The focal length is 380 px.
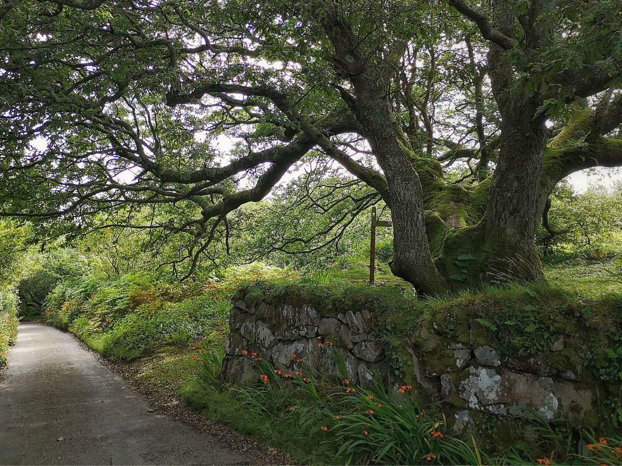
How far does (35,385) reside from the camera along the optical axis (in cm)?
803

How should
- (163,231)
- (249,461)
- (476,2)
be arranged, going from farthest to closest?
(163,231) → (476,2) → (249,461)

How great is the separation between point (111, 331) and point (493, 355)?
39.7 feet

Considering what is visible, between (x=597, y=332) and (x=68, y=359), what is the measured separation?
491 inches

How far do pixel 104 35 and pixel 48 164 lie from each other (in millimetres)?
2347

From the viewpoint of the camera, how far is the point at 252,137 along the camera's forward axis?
320 inches

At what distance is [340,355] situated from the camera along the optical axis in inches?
206

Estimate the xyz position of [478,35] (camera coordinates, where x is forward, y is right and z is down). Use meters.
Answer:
(7.03, 3.03, -3.59)

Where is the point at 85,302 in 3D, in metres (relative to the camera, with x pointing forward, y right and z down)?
(17.73, -10.85, 3.36)

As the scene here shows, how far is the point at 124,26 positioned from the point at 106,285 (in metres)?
13.4

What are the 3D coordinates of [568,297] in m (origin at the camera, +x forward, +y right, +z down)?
(3.98, 2.62, 0.66)

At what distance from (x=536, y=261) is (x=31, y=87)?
727 cm

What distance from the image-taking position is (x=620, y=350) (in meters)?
3.45

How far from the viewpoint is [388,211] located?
11.0 meters

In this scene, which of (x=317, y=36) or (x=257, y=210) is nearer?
(x=317, y=36)

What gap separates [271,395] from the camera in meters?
5.65

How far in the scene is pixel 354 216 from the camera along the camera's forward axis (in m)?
8.69

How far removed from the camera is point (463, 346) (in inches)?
168

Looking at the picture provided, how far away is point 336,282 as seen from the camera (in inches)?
276

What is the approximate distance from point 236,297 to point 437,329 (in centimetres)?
411

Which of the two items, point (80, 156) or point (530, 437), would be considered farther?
point (80, 156)

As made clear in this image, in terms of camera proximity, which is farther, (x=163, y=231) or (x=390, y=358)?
(x=163, y=231)

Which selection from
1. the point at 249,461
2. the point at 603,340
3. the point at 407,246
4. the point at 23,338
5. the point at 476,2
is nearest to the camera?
the point at 603,340
